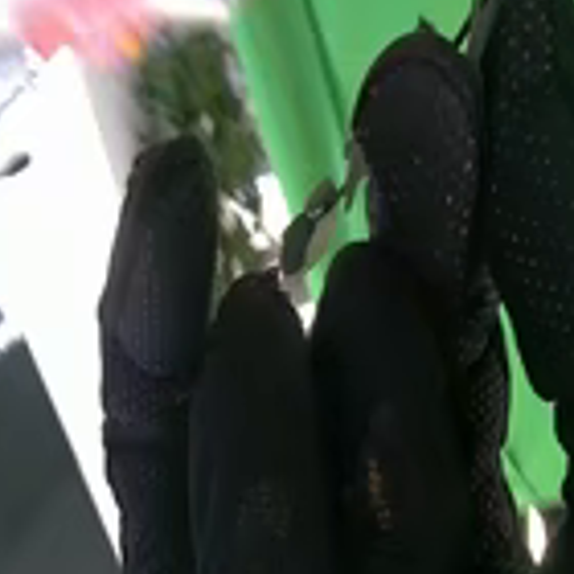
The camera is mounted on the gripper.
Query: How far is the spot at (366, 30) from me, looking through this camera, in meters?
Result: Approximately 1.286 meters.
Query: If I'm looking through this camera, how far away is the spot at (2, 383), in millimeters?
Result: 729 millimeters or so.
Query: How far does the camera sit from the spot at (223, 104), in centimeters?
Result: I'd say 298.4 centimeters.
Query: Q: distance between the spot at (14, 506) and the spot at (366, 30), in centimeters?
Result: Around 102.4 centimeters.
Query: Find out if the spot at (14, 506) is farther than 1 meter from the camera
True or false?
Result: false
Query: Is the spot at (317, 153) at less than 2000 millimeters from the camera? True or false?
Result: true
